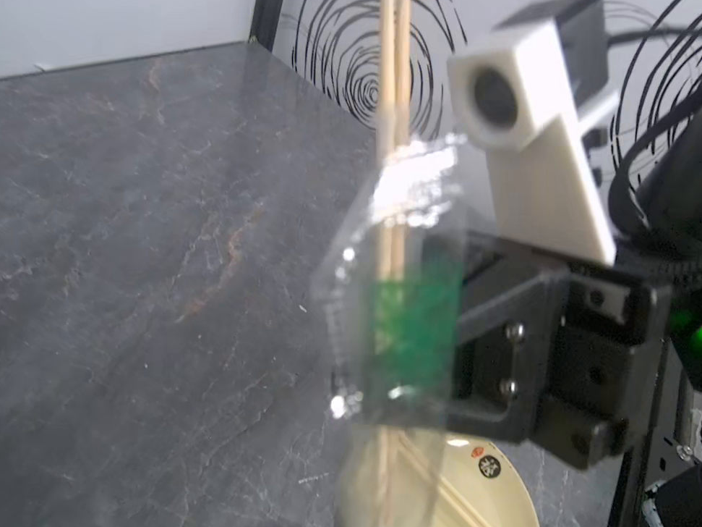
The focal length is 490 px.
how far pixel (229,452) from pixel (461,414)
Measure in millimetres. 219
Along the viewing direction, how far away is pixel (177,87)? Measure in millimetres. 624
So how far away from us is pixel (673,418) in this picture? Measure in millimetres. 516
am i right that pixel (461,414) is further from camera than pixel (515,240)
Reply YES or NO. NO
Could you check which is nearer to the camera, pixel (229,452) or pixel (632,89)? pixel (229,452)
